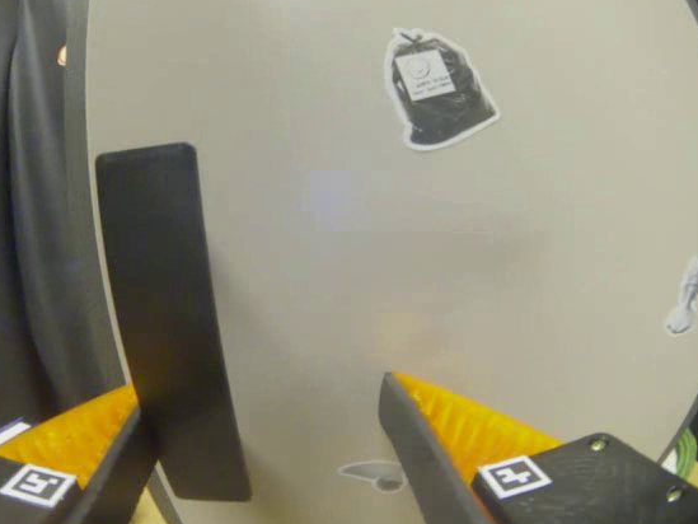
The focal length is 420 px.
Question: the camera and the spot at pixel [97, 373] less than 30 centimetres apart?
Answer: no

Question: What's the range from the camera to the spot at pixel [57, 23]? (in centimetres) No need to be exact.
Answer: approximately 58 centimetres

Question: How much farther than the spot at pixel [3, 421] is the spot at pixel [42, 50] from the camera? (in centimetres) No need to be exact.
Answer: approximately 8 centimetres

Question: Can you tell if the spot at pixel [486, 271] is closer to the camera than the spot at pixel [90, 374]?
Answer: yes

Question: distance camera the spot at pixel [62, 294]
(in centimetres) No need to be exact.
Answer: approximately 62 centimetres

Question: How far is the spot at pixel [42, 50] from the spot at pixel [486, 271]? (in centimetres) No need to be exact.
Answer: approximately 93 centimetres

